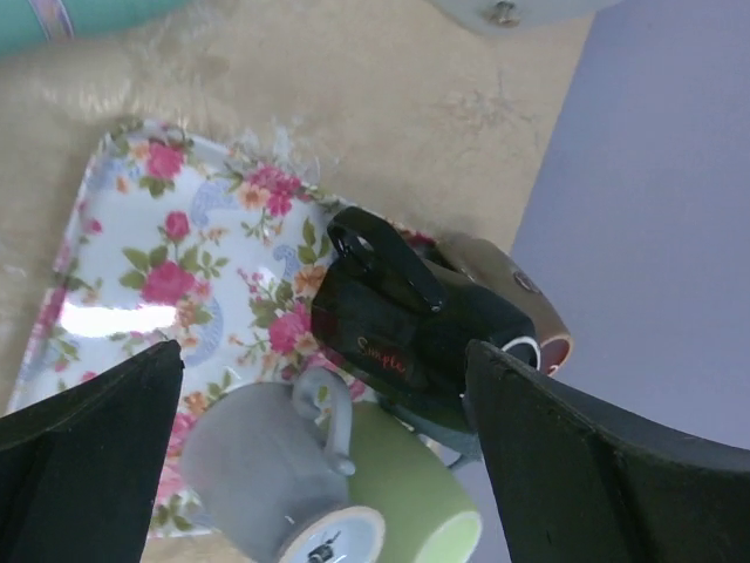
Which of the image's two halves, left or right, should you print if you want the part of the flowered rectangular tray seen at [161, 245] out of the print?
(A) right (B) left
-> A
Suppose the grey mug seen at [260, 458] gets packed so it sits right over the green mug seen at [408, 506]. In the photo, does the grey mug seen at [260, 458] move right or left?
(A) right (B) left
-> A
Nudge the grey mug seen at [260, 458] a little leftward in the picture: are the green mug seen at [408, 506] and the grey mug seen at [260, 458] then further apart or closer together?
(A) closer together (B) further apart
-> B
